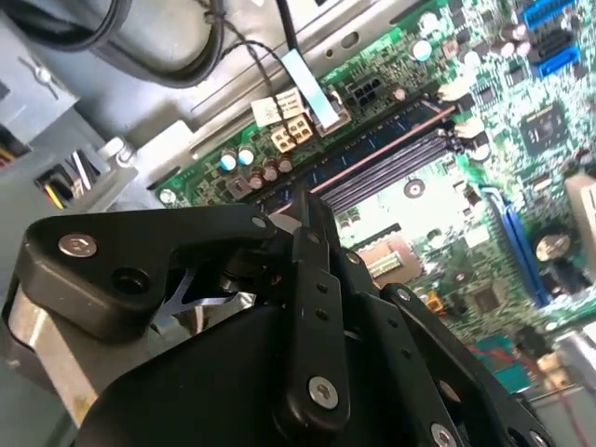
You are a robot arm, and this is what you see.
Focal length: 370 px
**Is the point at (x=405, y=310) at a shallower depth than the point at (x=374, y=29)?
A: Yes
B: No**
A

**Who's farther from the camera here, the point at (x=143, y=331) or the point at (x=375, y=144)?
A: the point at (x=143, y=331)
B: the point at (x=375, y=144)**
B

**Compare the point at (x=45, y=311) with the point at (x=36, y=128): which one is closer to the camera?
A: the point at (x=45, y=311)
B: the point at (x=36, y=128)**
A

**Less than 30 centimeters from the camera: is that where the point at (x=358, y=45) is?
A: No
B: Yes**
B

